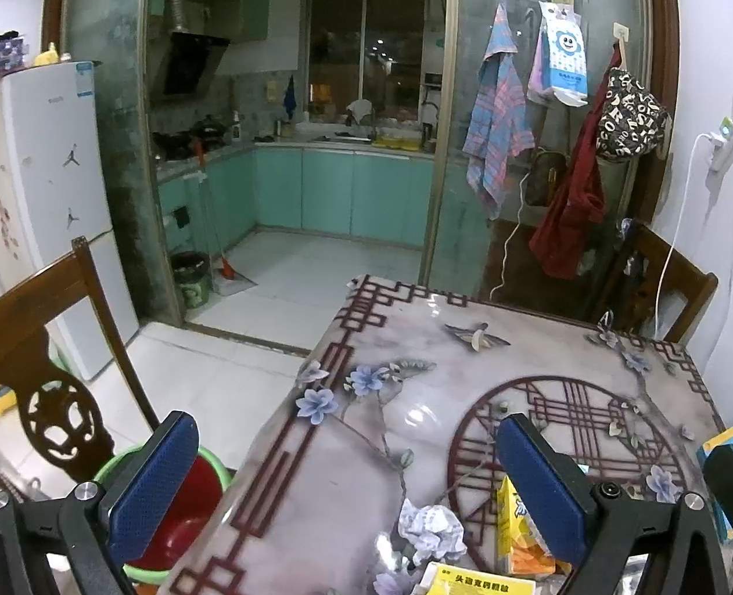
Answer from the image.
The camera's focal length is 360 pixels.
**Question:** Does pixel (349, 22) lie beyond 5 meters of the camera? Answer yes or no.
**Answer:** No

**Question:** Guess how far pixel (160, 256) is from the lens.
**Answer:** The depth is 1.55 meters.

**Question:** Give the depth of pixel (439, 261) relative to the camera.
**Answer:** Pixel (439, 261) sits about 1.31 meters away.

